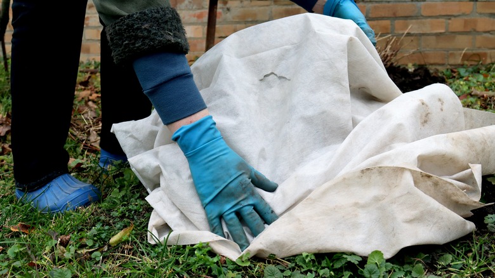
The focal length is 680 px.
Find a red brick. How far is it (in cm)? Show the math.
Location: (447, 42)
Edge pixels: (421, 42), (472, 41)
Span in pixels = √((472 - 421)² + (42 - 41)²) = 51 px
Real span ≈ 19.7 cm
Depth = focal length · real span / span in pixels = 680 · 19.7 / 51 = 262.7 cm
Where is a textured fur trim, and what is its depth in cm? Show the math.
Location: (146, 34)
Edge pixels: (108, 41), (183, 28)
Span in pixels = √((183 - 108)² + (41 - 28)²) = 76 px
Real span ≈ 15.4 cm
Depth = focal length · real span / span in pixels = 680 · 15.4 / 76 = 137.8 cm
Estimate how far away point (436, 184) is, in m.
1.329
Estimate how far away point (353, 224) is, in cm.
131.1
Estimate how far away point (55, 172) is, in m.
1.627
